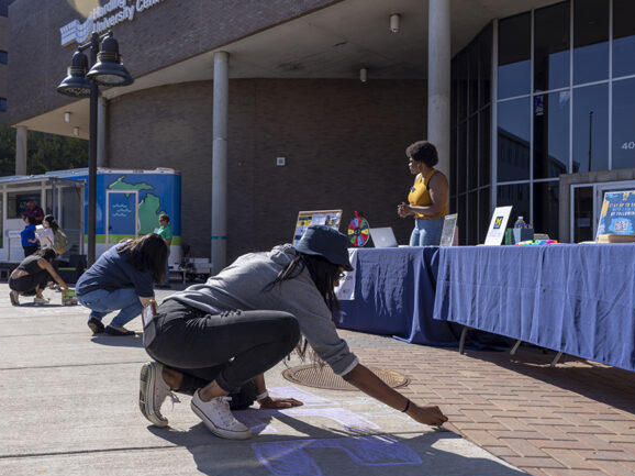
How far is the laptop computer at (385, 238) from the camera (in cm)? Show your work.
Edges: (370, 237), (395, 237)
Real size ~ 30.9 cm
Size in the image = 395 - 370 = 25 px
Focal length ~ 600 px
Depth = focal length * real size / size in the image = 600 * 30.9 / 25 = 741.6 cm
